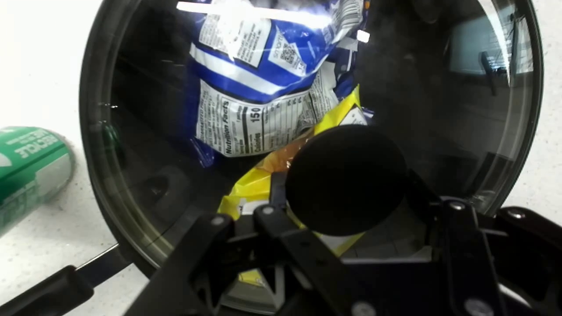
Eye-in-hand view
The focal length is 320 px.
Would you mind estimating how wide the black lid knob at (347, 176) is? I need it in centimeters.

5.7

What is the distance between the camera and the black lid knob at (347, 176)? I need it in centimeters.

15.1

